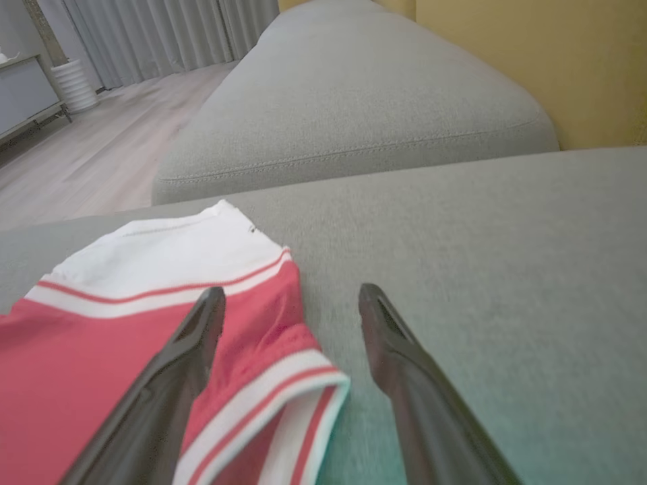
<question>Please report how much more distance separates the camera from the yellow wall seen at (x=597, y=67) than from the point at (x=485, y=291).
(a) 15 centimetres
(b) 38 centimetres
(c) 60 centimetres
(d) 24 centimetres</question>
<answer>d</answer>
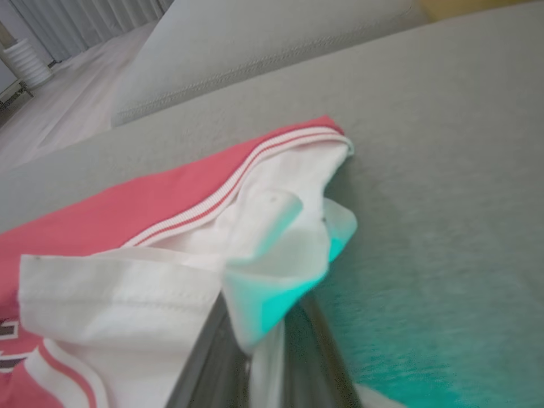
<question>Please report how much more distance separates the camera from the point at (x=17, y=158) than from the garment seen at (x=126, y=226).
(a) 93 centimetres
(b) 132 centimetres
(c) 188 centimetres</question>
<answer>b</answer>
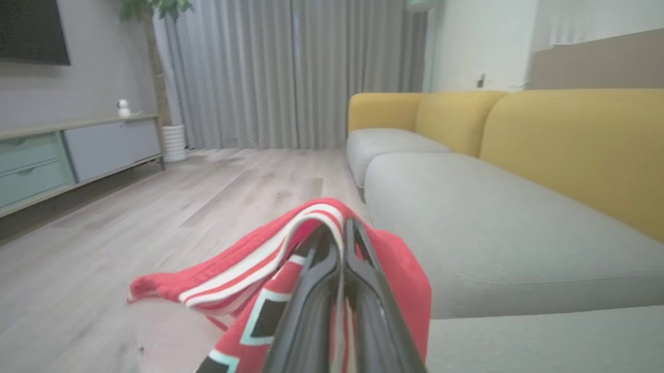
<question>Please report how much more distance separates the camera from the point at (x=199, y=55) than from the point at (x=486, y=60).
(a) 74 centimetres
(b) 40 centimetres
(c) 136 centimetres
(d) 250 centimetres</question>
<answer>c</answer>
